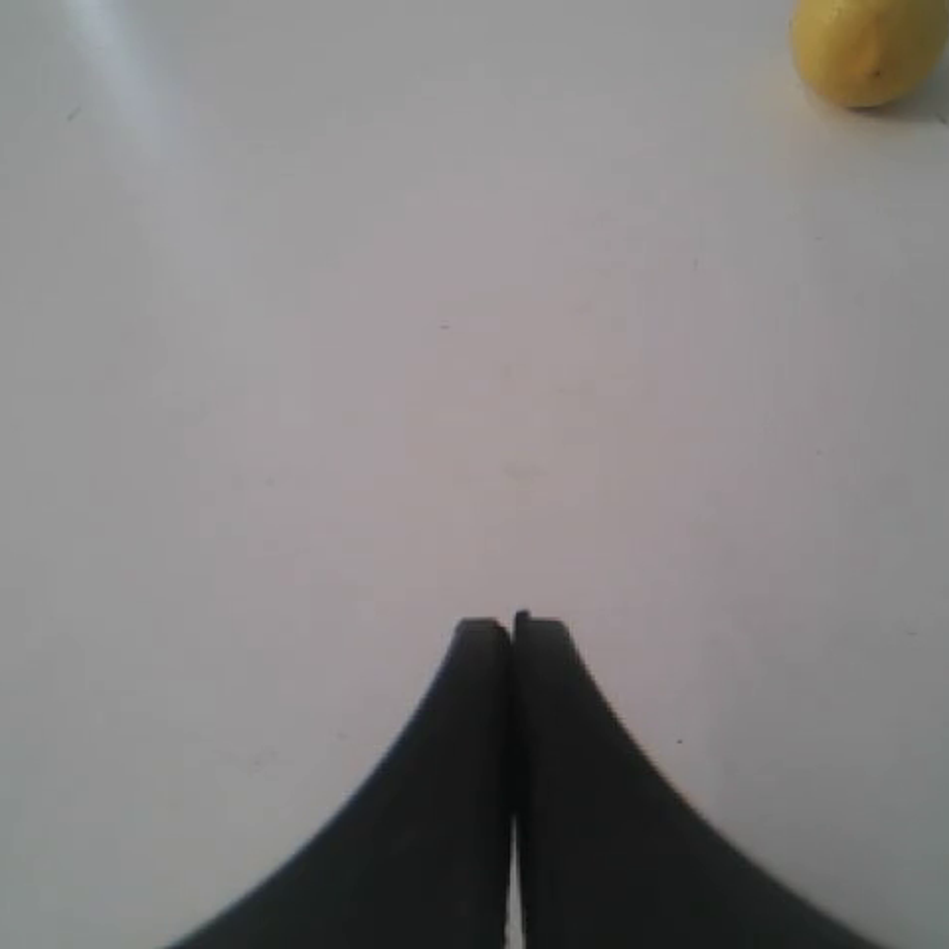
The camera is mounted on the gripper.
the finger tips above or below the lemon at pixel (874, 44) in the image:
below
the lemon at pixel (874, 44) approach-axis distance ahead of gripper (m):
0.26
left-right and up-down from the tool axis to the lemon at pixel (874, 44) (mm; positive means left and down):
[-128, -78]
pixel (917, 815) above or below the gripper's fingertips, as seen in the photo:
below
